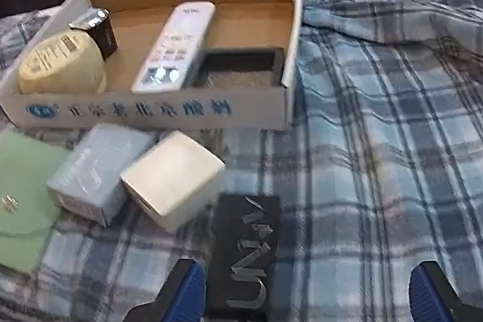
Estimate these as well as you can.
### Which side edge, right or left, could the green pouch reach with the shorter sideways trip?
left

### Which half of a mirrored copy of this photo contains the green pouch, left or right?
right

